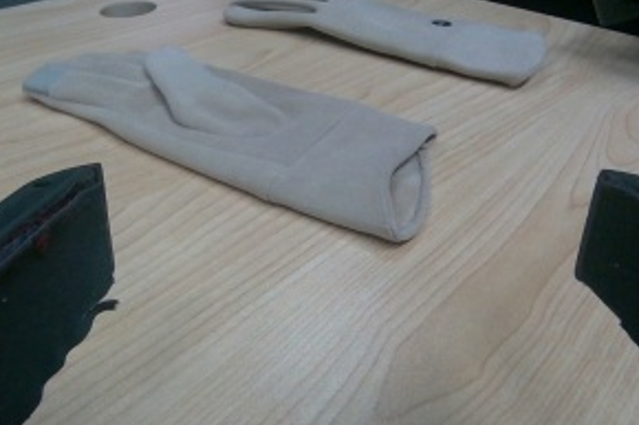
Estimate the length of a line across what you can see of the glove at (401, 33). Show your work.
Physical span ≈ 23.7 cm
Opposite edges: (239, 0), (541, 62)
Apparent span = √((541 - 239)² + (62 - 0)²) = 308 px
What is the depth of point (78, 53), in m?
0.346
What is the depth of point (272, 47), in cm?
35.1
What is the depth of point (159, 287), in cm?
16.8
